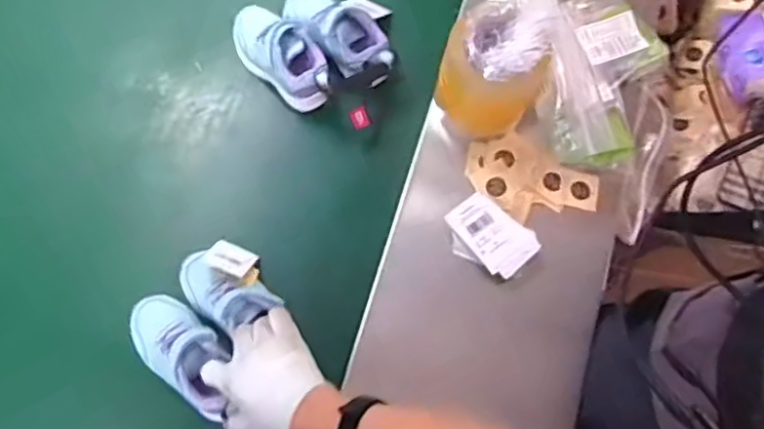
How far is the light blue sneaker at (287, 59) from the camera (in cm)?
79.1
